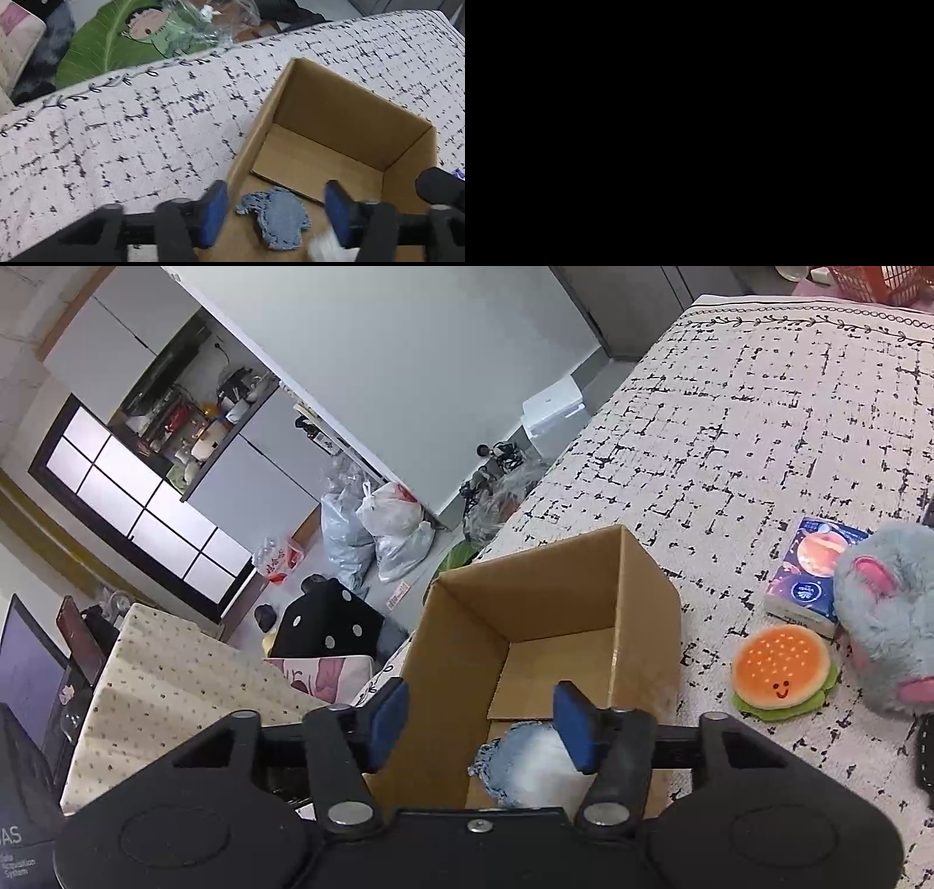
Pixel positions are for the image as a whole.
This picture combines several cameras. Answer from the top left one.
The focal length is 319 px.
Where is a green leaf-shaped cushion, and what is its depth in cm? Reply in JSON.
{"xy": [115, 37], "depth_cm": 91.5}
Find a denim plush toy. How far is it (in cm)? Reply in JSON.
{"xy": [278, 220], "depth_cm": 25.5}
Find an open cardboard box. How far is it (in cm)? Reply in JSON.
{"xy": [348, 125], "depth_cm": 31.2}
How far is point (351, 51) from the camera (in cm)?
44.8
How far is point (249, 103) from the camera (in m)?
0.346
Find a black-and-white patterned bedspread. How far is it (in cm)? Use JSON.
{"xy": [110, 134], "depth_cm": 27.2}
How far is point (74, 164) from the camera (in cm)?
24.7
